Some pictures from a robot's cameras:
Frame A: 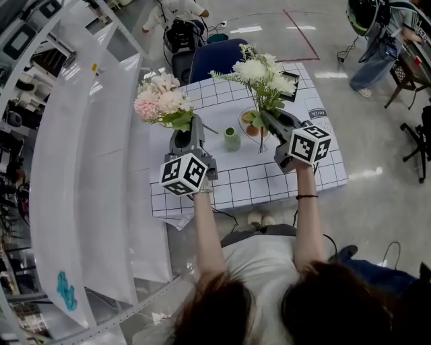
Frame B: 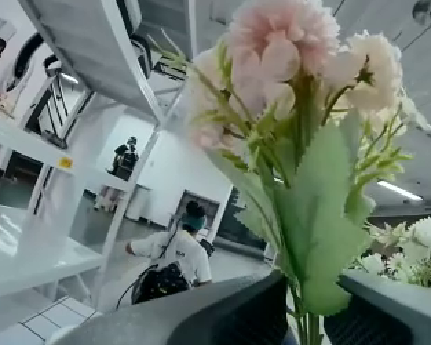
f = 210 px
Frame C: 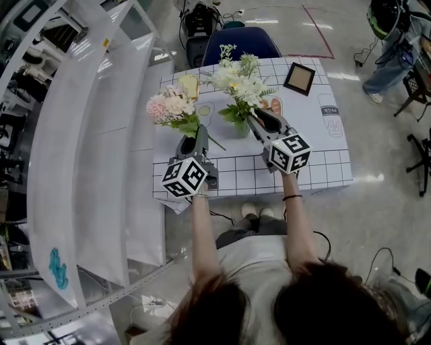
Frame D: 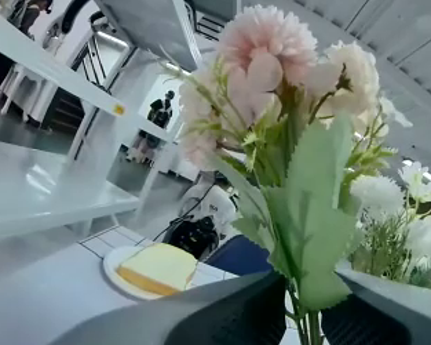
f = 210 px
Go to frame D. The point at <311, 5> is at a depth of 1.73 metres.
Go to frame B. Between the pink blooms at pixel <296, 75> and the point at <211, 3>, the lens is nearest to the pink blooms at pixel <296, 75>.
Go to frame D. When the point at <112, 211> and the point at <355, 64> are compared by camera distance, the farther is the point at <112, 211>.
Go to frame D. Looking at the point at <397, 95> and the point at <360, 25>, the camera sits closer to the point at <360, 25>.
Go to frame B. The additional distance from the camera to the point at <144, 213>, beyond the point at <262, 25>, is 4.80 metres.
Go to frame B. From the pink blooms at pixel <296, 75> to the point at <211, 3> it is 2.59 metres.
